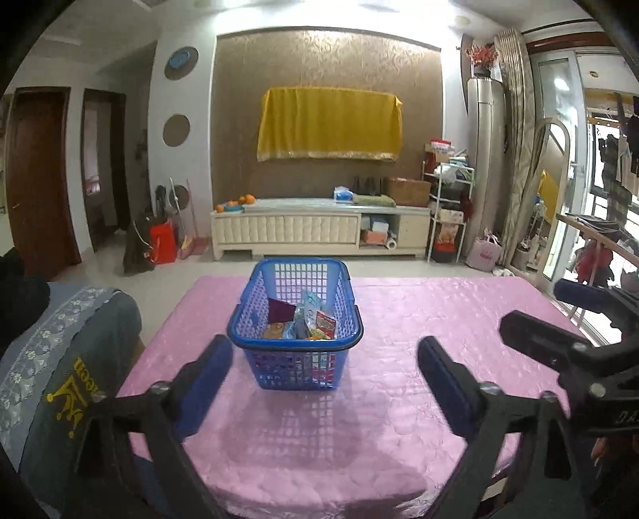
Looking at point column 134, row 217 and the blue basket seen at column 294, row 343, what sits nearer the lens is the blue basket seen at column 294, row 343.
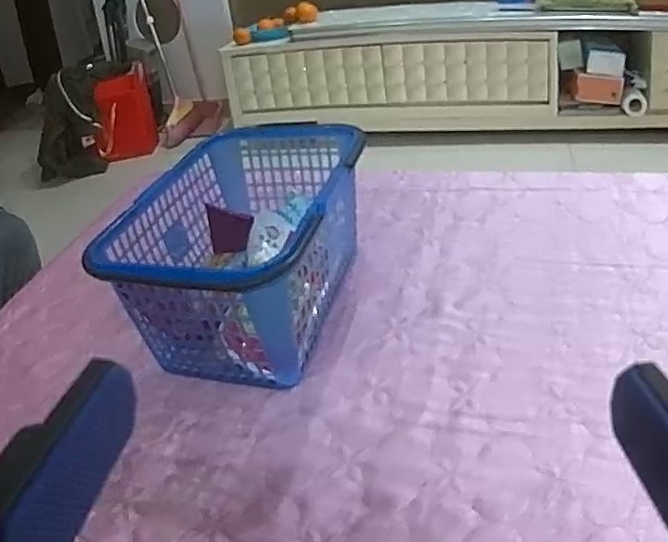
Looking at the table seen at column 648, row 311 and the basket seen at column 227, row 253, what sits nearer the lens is the table.
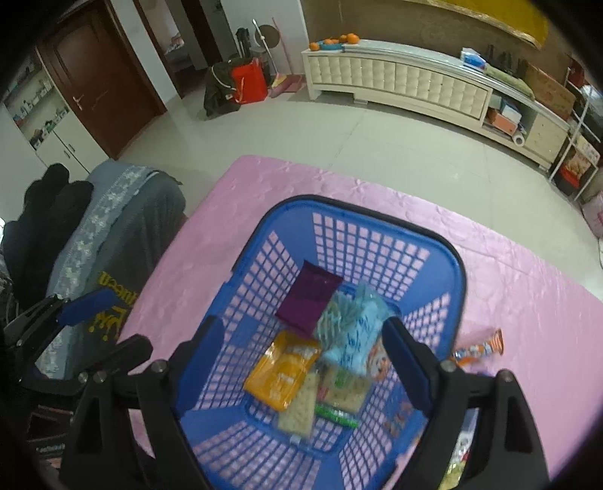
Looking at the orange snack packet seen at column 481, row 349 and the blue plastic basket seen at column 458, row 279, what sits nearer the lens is the blue plastic basket.
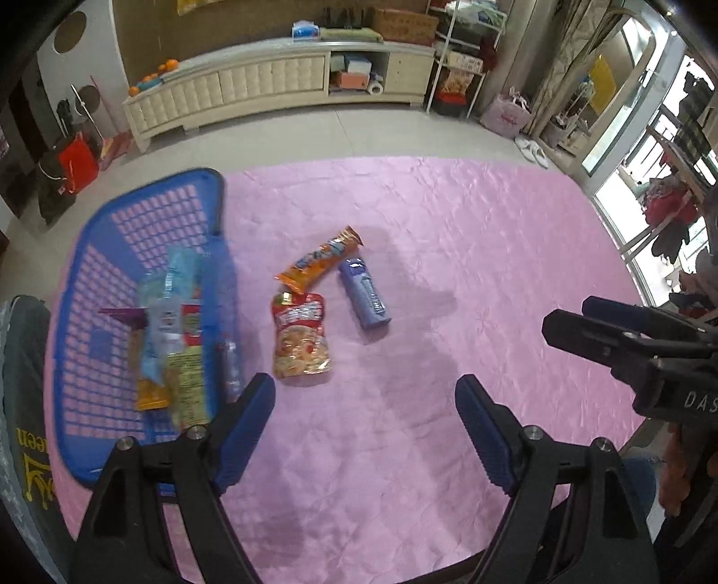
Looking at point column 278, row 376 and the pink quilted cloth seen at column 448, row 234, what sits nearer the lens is point column 278, row 376.
